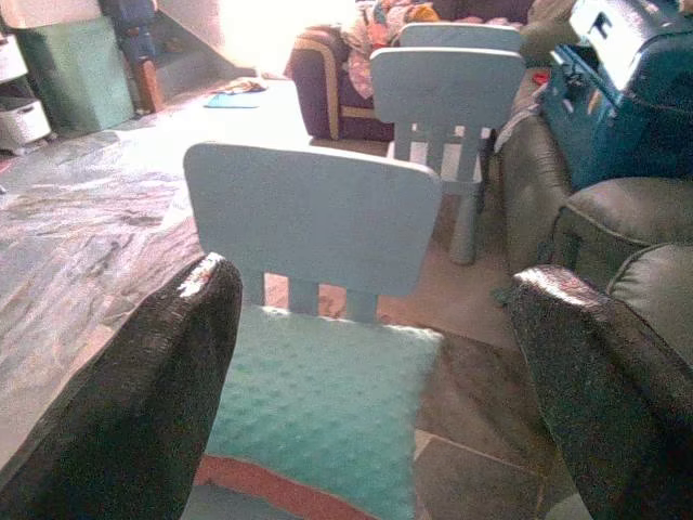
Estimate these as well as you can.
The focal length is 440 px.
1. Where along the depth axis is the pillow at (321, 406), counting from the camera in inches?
19.1 inches
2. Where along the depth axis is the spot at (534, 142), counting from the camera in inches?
44.7 inches
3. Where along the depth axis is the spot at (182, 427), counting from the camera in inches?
2.8 inches
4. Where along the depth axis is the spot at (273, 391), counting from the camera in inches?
19.7 inches
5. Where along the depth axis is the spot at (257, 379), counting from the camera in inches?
20.2 inches
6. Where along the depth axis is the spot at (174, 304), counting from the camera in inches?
2.9 inches
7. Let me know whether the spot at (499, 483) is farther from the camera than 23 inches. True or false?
True
